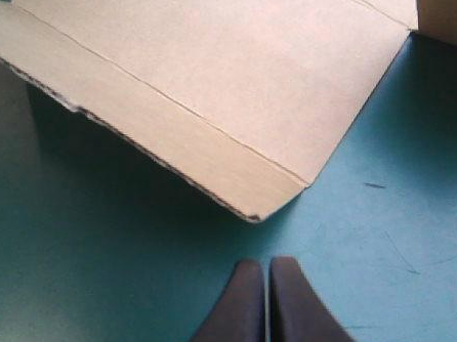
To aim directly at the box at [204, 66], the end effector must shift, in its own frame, up.
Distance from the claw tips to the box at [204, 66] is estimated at 16.3 centimetres.
